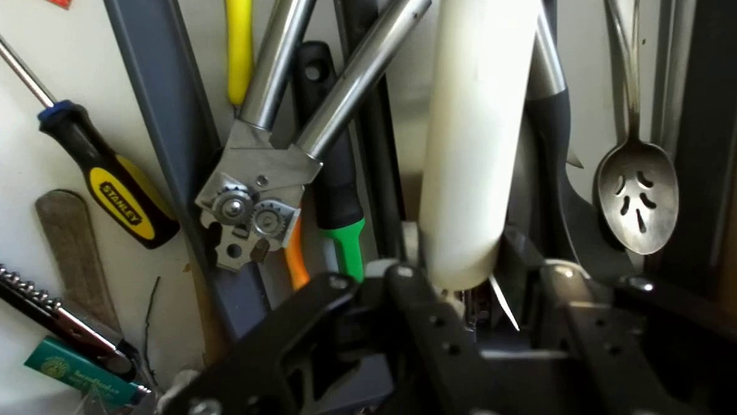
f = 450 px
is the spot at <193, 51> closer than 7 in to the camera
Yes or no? No
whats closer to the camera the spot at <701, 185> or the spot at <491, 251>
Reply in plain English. The nearer one is the spot at <491, 251>.
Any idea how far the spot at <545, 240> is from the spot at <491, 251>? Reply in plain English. Looks like 7.0 in.
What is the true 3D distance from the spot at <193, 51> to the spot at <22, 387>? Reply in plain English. Approximately 10.7 in.
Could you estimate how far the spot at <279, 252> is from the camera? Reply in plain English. Somewhere near 12.2 in.
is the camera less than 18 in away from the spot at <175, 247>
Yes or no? Yes
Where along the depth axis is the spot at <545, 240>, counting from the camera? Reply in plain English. Looks like 12.6 in.
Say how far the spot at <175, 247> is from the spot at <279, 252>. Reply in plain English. Roughly 2.7 in in a straight line.
